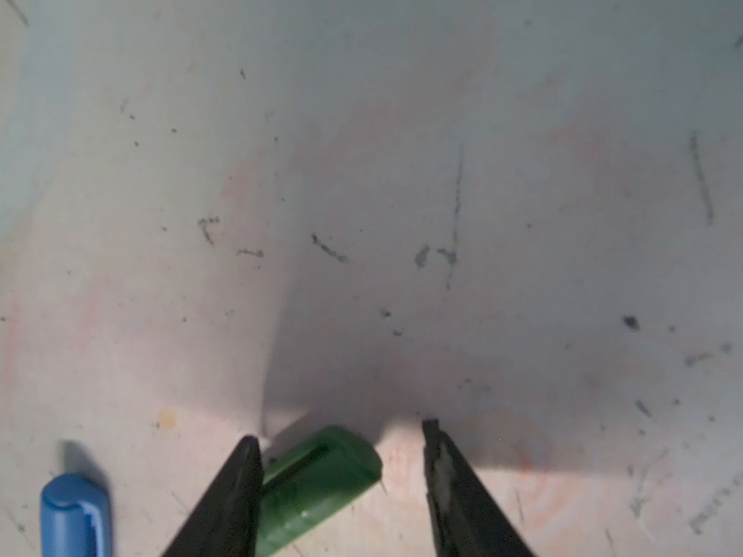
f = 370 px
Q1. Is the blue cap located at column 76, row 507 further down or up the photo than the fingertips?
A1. down

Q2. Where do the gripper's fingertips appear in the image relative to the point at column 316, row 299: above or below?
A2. below

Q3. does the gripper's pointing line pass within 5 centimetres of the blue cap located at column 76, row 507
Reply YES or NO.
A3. NO

